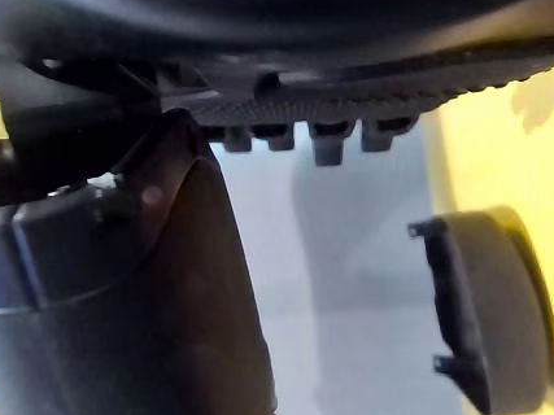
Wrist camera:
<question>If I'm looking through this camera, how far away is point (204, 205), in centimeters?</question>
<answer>Roughly 7.2 centimeters.</answer>
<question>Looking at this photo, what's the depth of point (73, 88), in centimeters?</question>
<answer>Roughly 6.5 centimeters.</answer>
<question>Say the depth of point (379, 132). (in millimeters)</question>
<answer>Roughly 104 millimeters.</answer>
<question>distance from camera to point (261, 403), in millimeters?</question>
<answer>Roughly 80 millimeters.</answer>
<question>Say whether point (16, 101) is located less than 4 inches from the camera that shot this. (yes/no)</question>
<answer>Yes.</answer>
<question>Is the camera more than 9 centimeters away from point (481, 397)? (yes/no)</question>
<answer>Yes.</answer>
